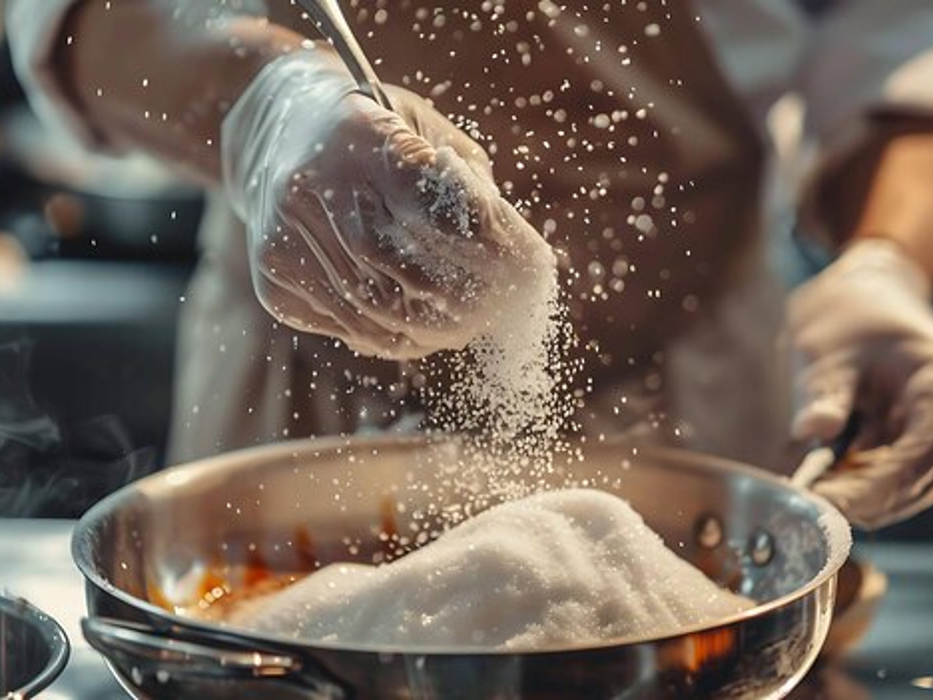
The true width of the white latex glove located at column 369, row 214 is 9.1cm.
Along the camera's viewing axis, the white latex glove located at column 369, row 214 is 78.0cm out.
